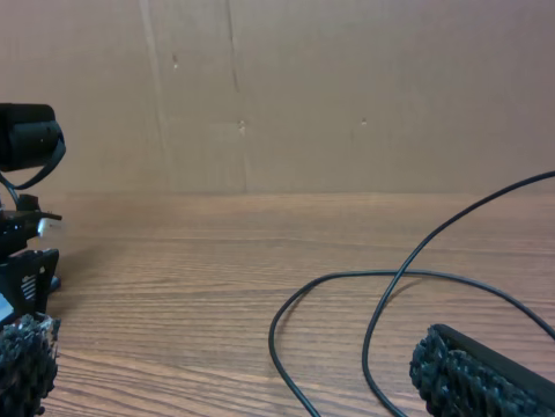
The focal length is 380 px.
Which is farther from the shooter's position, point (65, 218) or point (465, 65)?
point (65, 218)

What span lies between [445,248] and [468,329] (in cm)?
13.4

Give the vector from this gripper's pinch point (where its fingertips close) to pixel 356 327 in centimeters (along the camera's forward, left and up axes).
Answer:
(25.9, -8.1, -7.5)

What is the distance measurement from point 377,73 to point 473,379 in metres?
0.532

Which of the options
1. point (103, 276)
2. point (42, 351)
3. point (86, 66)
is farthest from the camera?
point (86, 66)

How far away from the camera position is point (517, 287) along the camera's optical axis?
0.391 meters

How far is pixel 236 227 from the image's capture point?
1.786ft

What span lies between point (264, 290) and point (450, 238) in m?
0.241

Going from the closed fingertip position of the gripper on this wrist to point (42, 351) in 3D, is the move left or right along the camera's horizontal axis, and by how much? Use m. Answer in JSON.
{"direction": "left", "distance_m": 0.047}

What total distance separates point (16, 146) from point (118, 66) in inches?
12.70

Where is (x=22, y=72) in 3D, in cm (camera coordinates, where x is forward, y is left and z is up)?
(64.2, 46.8, 25.0)

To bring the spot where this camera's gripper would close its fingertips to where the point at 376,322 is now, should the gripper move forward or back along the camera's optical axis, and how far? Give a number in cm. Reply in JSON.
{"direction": "forward", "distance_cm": 26.1}

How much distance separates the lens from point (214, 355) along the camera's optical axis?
0.331 metres

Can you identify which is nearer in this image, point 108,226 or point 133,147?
point 108,226

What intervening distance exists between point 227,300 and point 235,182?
0.969 ft

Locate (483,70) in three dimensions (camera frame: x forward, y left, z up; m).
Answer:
(0.525, -0.274, 0.185)

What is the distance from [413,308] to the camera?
0.371 meters

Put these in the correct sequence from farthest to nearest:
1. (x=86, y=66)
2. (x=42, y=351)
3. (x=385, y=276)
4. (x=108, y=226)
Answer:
(x=86, y=66) > (x=108, y=226) > (x=385, y=276) > (x=42, y=351)

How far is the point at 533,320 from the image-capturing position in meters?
0.350

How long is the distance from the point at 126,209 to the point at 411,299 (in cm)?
47.8

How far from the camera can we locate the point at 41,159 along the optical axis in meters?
0.368

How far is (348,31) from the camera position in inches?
21.03

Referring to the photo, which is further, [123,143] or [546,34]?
[123,143]

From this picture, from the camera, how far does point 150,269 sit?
46.1cm

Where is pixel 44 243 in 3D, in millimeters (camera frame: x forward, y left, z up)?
(541, 357, -54)

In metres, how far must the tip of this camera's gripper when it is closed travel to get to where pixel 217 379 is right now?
0.242

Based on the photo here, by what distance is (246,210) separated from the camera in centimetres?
59.5
